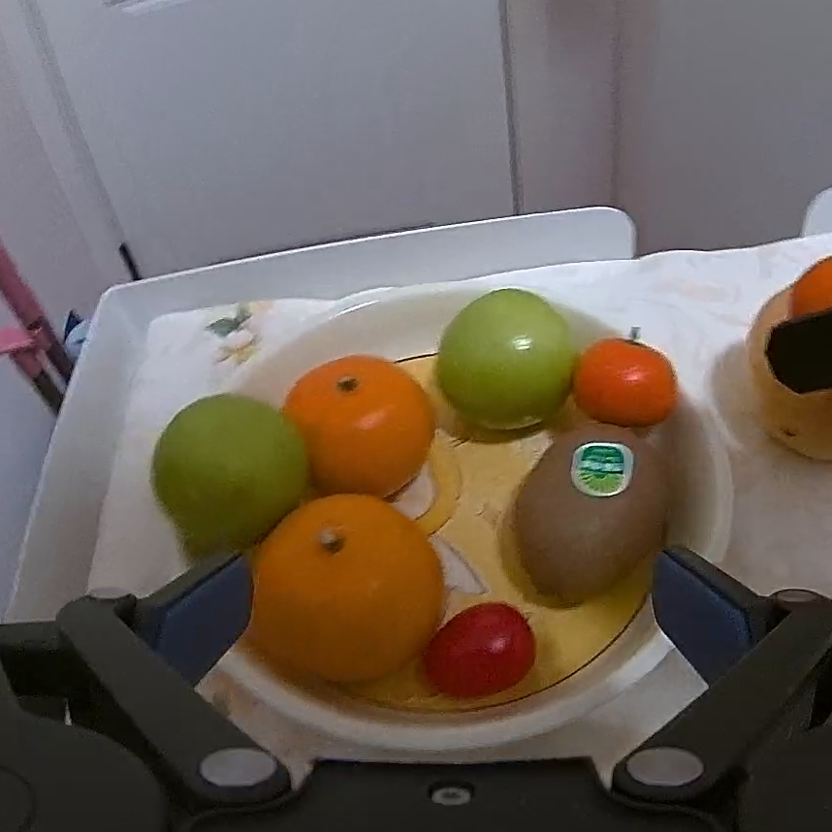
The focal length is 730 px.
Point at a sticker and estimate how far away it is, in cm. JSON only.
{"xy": [603, 466], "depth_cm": 23.2}
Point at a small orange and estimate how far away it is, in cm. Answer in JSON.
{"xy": [350, 580], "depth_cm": 20.2}
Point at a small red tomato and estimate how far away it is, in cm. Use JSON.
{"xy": [485, 650], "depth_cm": 20.6}
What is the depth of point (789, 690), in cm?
7.1
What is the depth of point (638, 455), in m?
0.236
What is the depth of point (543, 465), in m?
0.241
